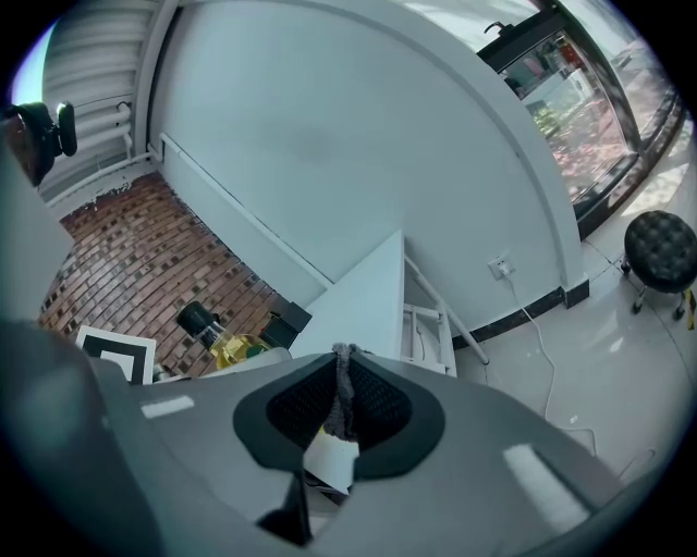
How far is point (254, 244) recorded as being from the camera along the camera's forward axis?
816 millimetres

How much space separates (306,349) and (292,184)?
57.2 centimetres

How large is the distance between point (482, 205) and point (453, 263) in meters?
0.22

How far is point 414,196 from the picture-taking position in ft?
1.49

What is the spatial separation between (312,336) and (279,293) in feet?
2.10

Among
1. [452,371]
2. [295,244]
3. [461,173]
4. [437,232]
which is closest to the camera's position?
[452,371]

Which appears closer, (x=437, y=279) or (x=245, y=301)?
(x=437, y=279)

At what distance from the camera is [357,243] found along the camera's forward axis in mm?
617

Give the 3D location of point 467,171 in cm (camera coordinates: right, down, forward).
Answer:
(33.6, -28.9, 35.4)

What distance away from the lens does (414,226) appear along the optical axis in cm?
50.7

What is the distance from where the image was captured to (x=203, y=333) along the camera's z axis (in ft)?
0.46

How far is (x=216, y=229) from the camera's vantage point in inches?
34.03

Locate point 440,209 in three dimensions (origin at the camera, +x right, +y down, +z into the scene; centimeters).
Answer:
(28.5, -20.0, 44.5)

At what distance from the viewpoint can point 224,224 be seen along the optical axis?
814 millimetres

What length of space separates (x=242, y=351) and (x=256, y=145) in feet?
2.38

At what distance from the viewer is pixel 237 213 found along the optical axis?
727 millimetres

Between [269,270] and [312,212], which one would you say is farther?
[269,270]

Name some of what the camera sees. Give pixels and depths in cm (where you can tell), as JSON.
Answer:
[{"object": "thin grey cloth", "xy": [344, 391]}, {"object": "bottle", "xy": [223, 342], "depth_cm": 15.0}]
